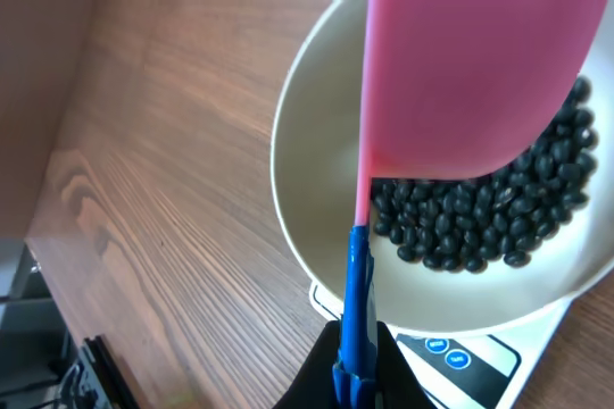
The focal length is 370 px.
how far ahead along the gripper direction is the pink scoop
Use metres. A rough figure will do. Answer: 0.01m.
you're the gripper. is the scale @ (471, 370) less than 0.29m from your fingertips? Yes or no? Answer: Yes.
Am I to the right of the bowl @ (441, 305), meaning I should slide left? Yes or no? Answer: No.
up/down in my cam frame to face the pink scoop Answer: Up.
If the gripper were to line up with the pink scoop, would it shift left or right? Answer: Right.
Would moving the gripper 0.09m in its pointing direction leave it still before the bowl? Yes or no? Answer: No.
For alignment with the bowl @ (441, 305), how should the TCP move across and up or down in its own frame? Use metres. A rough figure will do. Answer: 0.04m to the right and 0.04m down.
